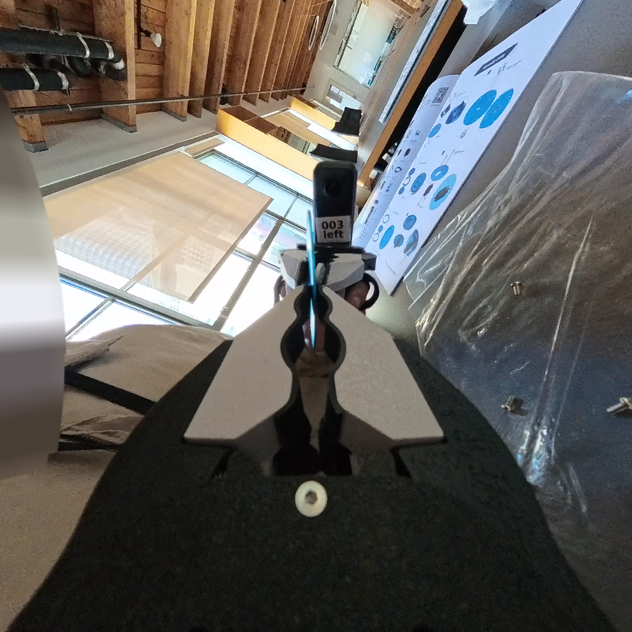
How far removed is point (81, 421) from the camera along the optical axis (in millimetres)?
217

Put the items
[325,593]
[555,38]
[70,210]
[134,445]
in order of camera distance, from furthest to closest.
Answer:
[70,210] → [555,38] → [134,445] → [325,593]

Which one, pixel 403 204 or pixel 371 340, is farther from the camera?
pixel 403 204

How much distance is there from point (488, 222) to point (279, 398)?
215 millimetres

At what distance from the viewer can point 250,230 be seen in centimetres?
345.3

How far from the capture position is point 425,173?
0.374 metres

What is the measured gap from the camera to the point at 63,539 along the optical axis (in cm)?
16.6

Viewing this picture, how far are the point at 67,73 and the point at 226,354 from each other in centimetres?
346.2

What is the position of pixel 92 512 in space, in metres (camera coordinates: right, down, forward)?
(-0.043, 0.038, 0.051)

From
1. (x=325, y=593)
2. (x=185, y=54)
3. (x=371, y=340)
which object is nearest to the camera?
(x=325, y=593)

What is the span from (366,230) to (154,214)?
9.082 ft

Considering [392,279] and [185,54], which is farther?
[185,54]

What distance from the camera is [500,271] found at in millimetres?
172

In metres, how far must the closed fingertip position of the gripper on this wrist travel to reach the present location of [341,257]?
0.078

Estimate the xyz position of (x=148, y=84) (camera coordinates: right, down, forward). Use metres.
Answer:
(-2.076, -2.871, 3.283)

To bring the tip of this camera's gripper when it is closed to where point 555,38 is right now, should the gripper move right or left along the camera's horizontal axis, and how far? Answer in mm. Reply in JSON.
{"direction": "right", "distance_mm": 197}

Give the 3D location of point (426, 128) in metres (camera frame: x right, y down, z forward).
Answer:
(0.179, -0.305, 0.431)

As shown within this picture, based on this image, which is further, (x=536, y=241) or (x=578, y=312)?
(x=536, y=241)

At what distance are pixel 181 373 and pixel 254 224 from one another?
3584 mm

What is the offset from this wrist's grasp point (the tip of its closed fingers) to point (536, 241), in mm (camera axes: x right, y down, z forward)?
(130, -29, 4)

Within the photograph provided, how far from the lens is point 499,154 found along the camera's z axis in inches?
8.99

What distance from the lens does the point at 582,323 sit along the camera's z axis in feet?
0.381

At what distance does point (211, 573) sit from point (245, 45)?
6.382 metres

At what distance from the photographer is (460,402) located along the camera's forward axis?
0.072 m

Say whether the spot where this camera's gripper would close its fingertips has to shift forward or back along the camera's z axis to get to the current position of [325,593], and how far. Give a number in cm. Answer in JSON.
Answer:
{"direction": "back", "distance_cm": 11.3}

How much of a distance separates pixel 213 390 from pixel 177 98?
4576mm

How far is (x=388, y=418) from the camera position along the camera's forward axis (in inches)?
2.69
